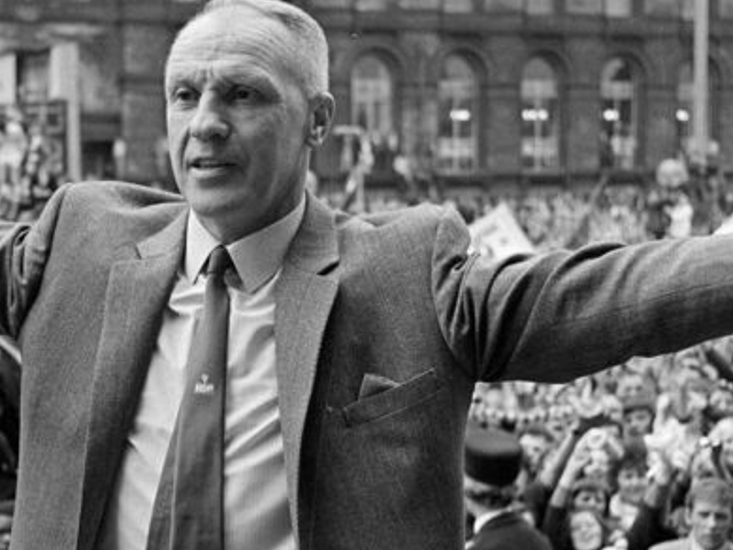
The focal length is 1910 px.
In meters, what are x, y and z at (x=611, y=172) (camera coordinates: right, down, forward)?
(7.41, -3.10, 58.30)

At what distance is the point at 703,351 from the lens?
1552 centimetres

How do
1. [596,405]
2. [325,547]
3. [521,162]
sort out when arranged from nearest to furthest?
[325,547]
[596,405]
[521,162]

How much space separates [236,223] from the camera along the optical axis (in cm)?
291

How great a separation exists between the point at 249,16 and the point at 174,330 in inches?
19.6

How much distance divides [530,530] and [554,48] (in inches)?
2073

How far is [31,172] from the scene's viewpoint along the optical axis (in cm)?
3370

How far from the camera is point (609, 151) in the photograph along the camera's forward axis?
58977mm

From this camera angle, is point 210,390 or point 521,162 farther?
point 521,162

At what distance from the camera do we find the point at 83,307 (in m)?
2.95

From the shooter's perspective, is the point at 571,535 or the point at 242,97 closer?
the point at 242,97

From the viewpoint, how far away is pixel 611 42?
195 feet

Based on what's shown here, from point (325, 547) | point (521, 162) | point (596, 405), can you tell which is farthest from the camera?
point (521, 162)

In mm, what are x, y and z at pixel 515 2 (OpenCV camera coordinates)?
(4479, -8210, 58050)

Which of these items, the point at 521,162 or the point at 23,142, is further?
the point at 521,162

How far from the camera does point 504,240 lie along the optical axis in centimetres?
1769

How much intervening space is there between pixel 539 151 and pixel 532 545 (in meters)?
51.7

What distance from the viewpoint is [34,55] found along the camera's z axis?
4952cm

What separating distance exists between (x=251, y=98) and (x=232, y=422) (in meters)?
0.49

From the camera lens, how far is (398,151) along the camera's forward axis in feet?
180

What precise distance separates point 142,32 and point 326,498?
168 feet

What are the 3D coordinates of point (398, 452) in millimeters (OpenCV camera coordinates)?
(47, 259, 2774)

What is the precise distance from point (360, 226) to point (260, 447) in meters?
0.40
